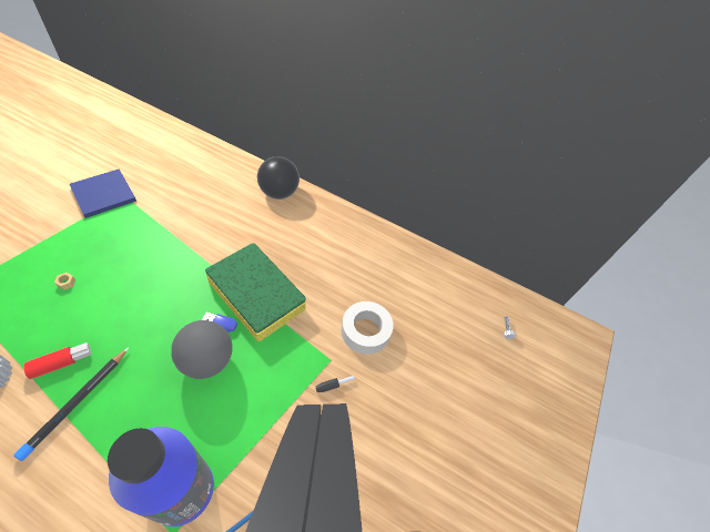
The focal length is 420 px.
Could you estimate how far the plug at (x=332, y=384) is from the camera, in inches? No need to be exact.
About 17 in from the camera.
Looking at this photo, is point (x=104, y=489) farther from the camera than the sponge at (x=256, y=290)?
No.
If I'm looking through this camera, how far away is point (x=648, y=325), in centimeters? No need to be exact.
Looks like 148 cm.
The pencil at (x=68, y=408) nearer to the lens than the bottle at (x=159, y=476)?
No.
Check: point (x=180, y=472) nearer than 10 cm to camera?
No.
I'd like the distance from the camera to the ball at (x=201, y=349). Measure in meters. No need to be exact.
The depth is 0.39 m.
